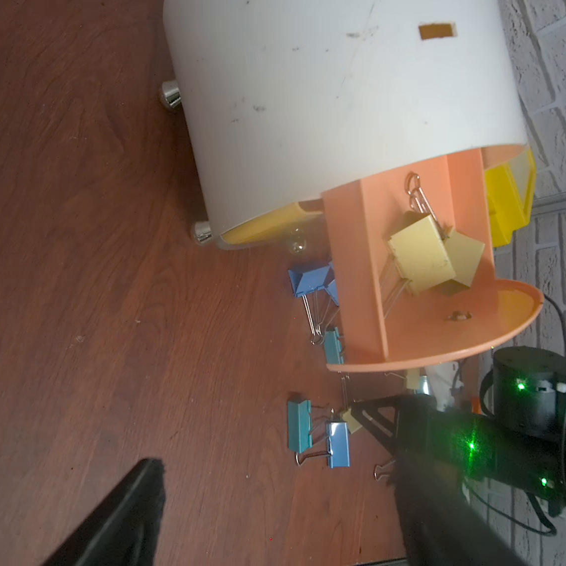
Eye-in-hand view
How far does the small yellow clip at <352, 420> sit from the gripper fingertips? 391 millimetres
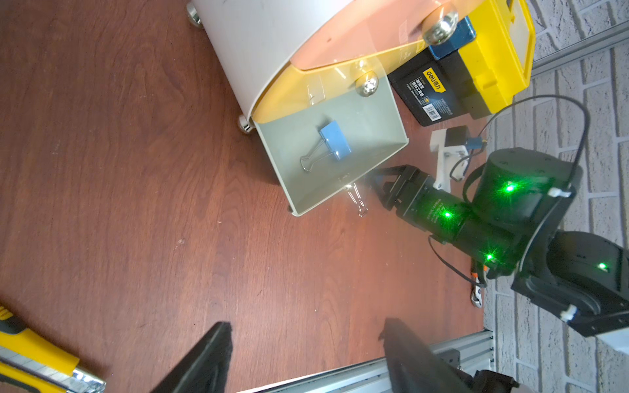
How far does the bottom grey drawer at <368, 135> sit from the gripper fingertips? 305 millimetres
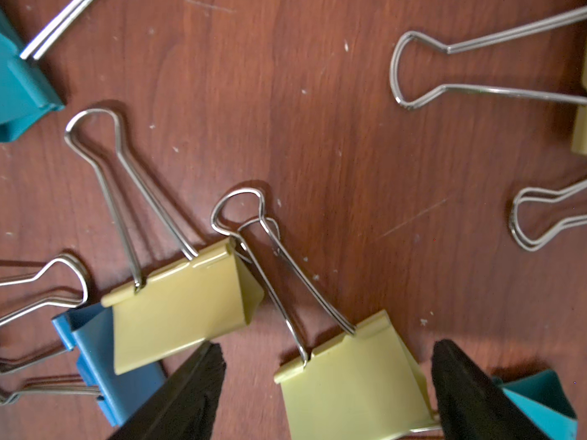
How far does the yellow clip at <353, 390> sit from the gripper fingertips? 16 millimetres
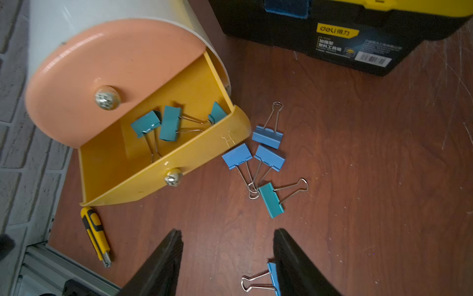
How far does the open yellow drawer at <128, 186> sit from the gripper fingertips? 159 millimetres
